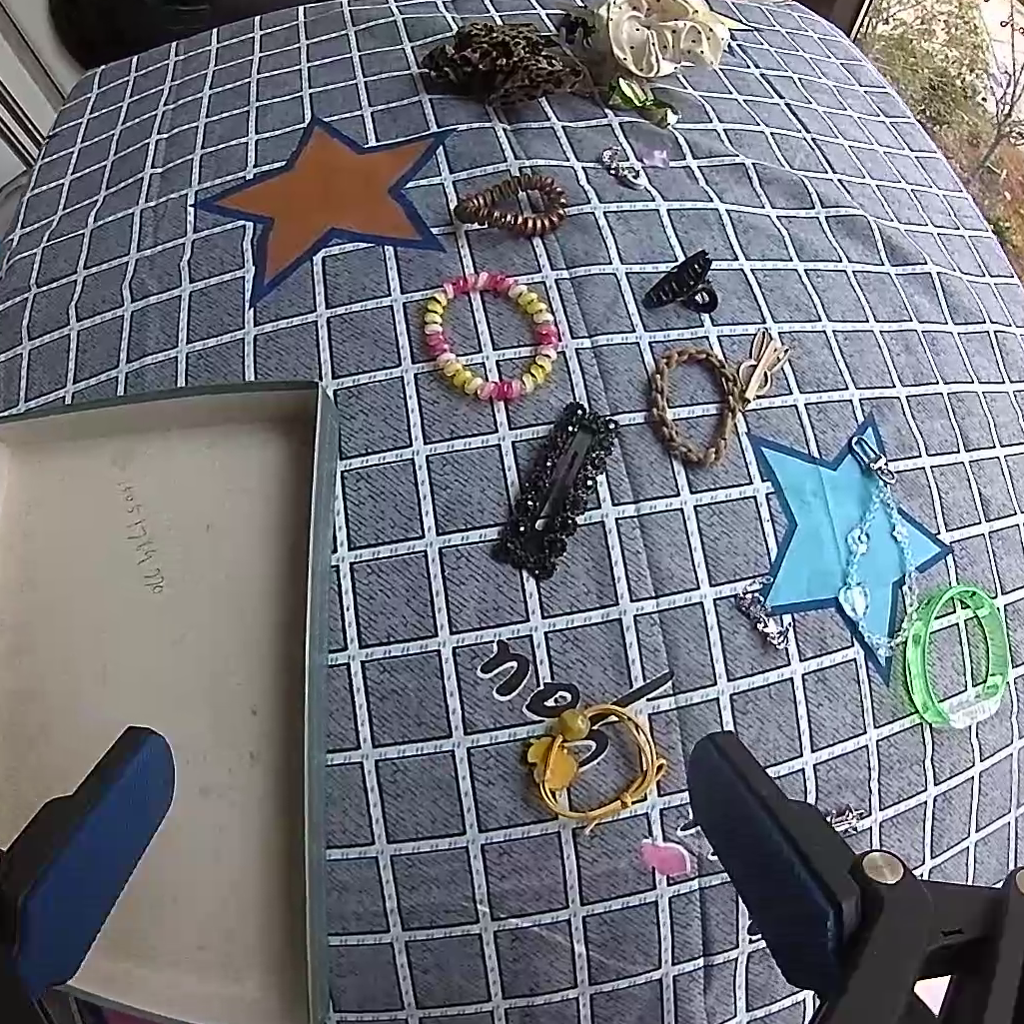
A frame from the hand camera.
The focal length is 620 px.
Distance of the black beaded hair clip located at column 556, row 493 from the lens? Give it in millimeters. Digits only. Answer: 265
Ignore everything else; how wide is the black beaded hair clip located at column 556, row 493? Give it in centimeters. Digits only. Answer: 3.0
